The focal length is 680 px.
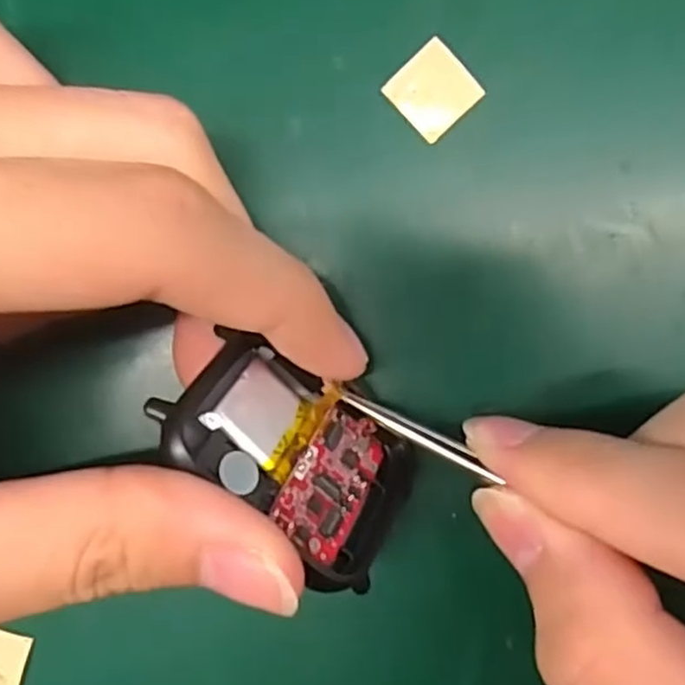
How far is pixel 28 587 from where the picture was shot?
0.321ft

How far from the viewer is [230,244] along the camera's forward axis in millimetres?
100

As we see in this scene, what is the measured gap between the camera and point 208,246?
3.84 inches

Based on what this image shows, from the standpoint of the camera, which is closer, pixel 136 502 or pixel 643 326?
pixel 136 502

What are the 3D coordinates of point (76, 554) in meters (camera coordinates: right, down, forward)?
(-0.038, 0.030, 0.098)

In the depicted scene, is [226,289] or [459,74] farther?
[459,74]

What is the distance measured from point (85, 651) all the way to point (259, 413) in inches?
2.67

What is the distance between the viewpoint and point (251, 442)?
0.390ft

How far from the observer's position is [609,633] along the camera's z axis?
9.8cm

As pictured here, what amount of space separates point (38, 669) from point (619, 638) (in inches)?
4.57

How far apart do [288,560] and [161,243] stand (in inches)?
1.99

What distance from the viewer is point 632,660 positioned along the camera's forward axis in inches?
3.77

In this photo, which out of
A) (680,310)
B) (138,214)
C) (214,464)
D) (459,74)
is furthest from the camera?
(680,310)

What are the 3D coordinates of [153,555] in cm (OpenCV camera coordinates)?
(-2.8, 3.1, 10.1)

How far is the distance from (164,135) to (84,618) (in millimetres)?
100

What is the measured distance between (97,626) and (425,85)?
0.131 m

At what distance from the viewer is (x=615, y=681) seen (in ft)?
0.314

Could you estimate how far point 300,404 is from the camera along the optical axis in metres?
0.129

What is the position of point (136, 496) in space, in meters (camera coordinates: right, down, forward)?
(-0.030, 0.023, 0.101)

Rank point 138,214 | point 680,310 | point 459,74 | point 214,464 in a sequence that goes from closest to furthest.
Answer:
point 138,214 < point 214,464 < point 459,74 < point 680,310

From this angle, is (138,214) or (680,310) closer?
(138,214)

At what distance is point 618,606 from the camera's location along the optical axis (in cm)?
9.9
